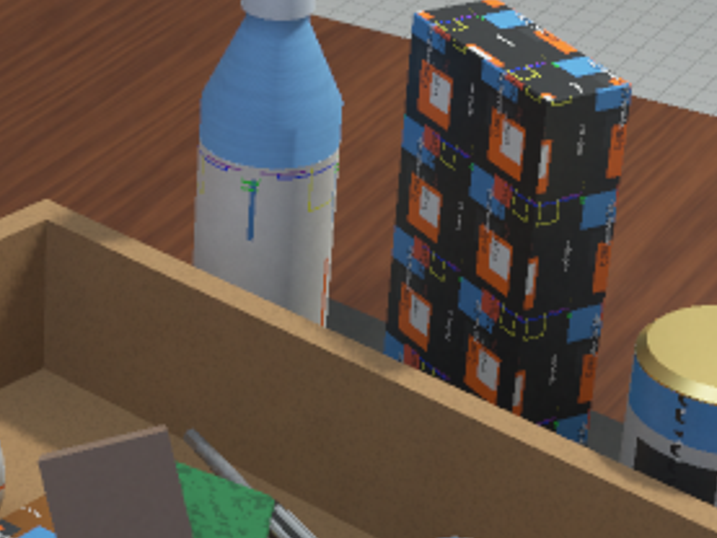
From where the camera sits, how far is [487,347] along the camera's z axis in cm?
120.9

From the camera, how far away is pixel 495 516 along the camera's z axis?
113.9 cm

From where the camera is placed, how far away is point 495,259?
119.2 cm

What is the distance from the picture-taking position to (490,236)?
1192 mm

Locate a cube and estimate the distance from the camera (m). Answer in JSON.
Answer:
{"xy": [117, 508], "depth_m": 1.020}

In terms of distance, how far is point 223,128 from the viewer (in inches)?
48.58
